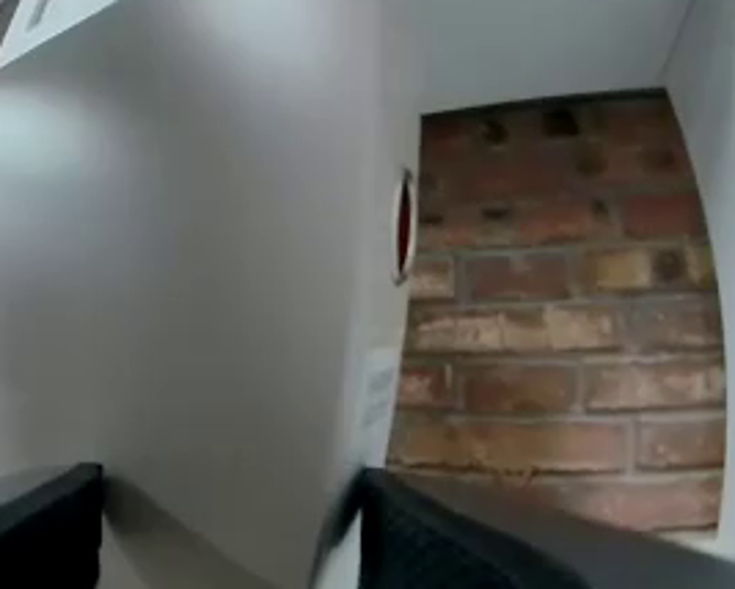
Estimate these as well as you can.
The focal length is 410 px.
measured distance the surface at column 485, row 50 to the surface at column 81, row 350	41cm.
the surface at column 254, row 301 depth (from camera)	8cm.
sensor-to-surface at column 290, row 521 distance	8cm.
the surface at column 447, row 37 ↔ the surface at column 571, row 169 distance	22cm.
